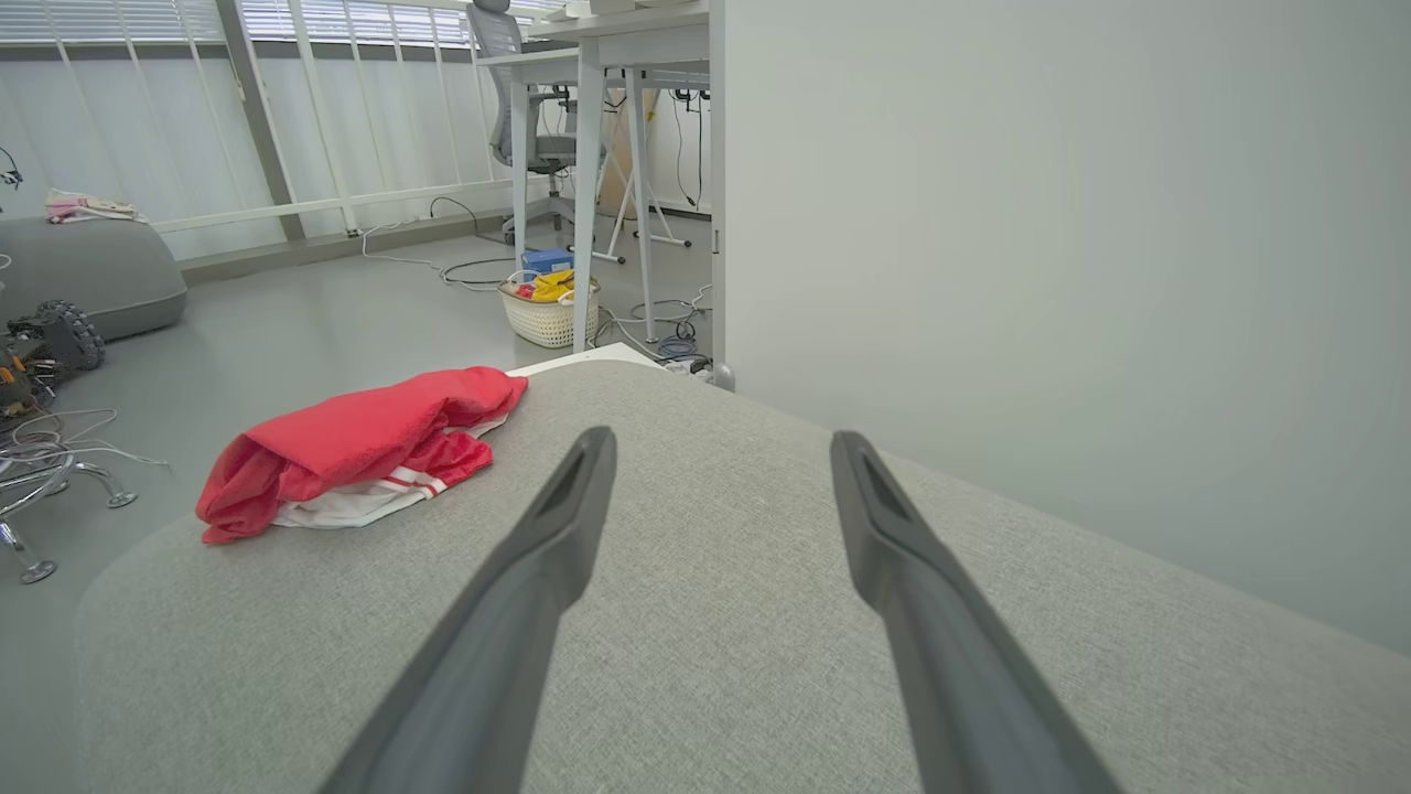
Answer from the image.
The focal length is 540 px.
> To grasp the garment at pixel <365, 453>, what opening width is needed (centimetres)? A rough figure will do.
9 cm
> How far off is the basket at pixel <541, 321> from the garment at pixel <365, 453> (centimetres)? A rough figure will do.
125 cm
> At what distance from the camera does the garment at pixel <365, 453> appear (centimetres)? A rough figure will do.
35 cm
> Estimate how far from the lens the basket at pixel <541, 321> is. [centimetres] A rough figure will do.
154 cm
